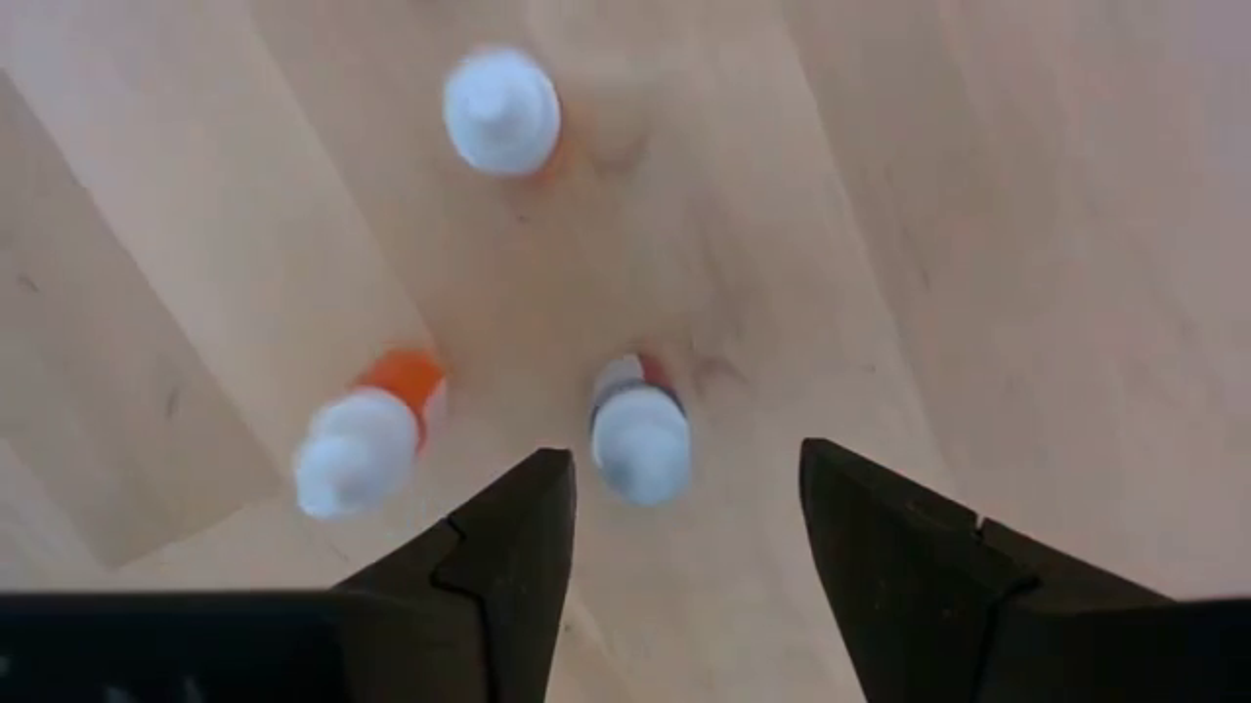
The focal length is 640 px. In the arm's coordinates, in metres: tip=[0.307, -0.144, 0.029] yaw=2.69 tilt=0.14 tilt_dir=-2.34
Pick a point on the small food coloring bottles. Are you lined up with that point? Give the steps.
Small food coloring bottles: pixel (640, 440)
Going straight down, the gripper lands at: (690, 462)
Offset right in the picture ≈ -0.010 m
Offset up in the picture ≈ 0.006 m
Picture right, in the arm's axes = (cos(yaw), sin(yaw)) = (cos(2.69), sin(2.69)) = (-0.900, 0.436)
Picture up, in the arm's axes = (-sin(yaw), cos(yaw)) = (-0.436, -0.900)
Move = offset right * picture right + offset up * picture up = -0.010 * (-0.900, 0.436) + 0.006 * (-0.436, -0.900) = (0.006, -0.010) m
New position = tip + move = (0.307, -0.144) + (0.006, -0.010) = (0.313, -0.154) m
Distance to move = sqrt(0.006^2 + (-0.010)^2) = 0.012 m
Lined up (within 0.02 m)? 0.012 < 0.02, so yes
